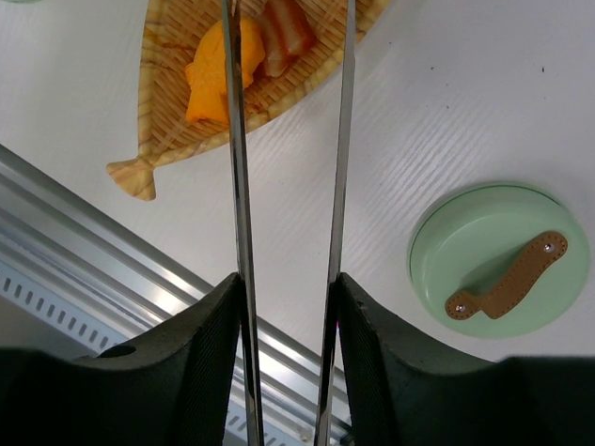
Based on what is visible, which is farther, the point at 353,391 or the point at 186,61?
the point at 186,61

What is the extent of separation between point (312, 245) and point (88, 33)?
20.3cm

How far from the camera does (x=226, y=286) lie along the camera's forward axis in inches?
4.69

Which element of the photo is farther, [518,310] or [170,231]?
[170,231]

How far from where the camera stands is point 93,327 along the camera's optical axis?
13.06 inches

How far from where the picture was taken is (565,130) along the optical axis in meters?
0.214

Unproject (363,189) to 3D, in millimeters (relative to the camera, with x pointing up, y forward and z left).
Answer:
(23, 247, -44)

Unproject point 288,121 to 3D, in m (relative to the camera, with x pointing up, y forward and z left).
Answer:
(0.065, 0.237, 0.006)

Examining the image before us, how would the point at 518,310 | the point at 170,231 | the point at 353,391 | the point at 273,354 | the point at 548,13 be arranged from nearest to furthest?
1. the point at 353,391
2. the point at 548,13
3. the point at 518,310
4. the point at 170,231
5. the point at 273,354

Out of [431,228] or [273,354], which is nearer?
[431,228]

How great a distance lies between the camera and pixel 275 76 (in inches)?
8.12

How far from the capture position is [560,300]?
232 millimetres

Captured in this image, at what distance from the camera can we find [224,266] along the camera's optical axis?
28.9 centimetres

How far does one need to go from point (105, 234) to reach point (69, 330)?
0.118 m

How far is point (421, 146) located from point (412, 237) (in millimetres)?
63

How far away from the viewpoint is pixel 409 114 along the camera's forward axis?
0.224 metres

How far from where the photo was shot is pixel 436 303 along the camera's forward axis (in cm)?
24.6

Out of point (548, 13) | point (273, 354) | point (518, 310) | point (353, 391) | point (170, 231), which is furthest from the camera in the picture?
point (273, 354)

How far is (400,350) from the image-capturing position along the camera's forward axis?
0.074 m

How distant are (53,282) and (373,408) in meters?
0.335

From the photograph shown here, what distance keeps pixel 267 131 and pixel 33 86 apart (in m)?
0.168

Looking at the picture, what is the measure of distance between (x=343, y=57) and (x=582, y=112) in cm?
14.2

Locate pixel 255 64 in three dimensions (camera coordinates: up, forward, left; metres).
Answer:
(0.087, 0.200, 0.023)
